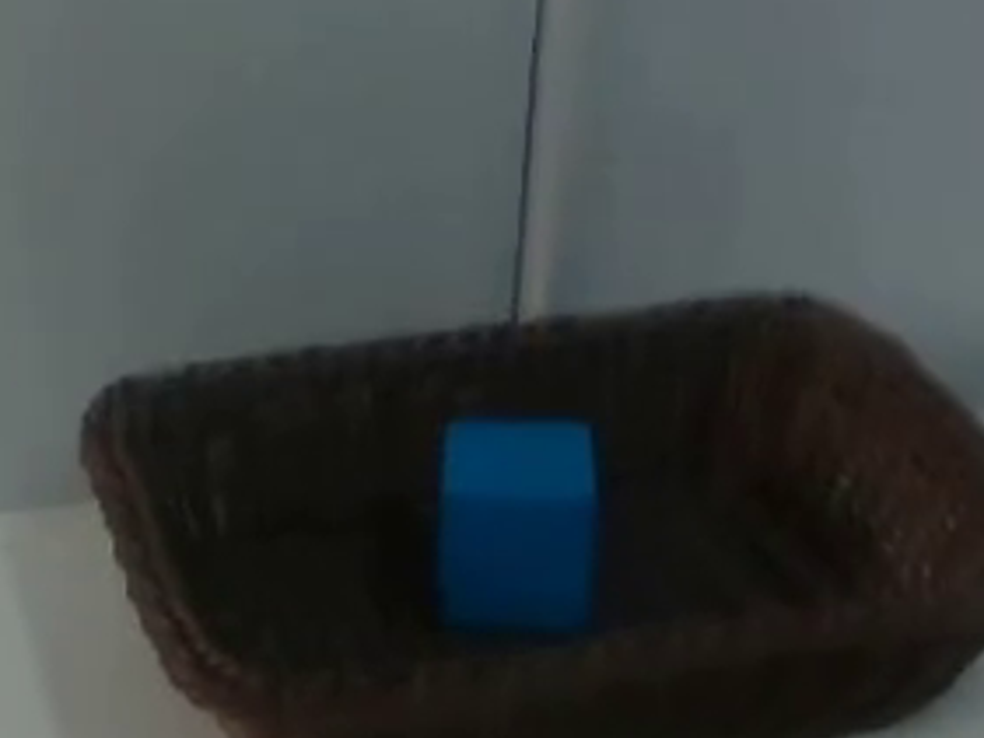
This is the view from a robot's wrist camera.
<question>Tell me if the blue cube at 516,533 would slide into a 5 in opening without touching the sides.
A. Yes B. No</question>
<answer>A</answer>
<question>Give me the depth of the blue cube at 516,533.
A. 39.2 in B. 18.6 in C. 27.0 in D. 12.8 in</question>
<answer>C</answer>
